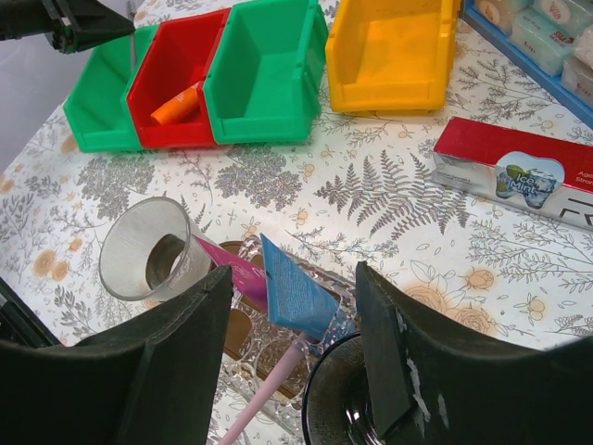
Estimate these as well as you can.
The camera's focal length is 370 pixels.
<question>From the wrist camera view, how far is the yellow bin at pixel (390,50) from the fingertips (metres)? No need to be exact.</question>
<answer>about 0.40 metres</answer>
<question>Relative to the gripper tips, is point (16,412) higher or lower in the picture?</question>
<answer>lower</answer>
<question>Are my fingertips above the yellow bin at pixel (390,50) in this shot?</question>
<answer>no</answer>
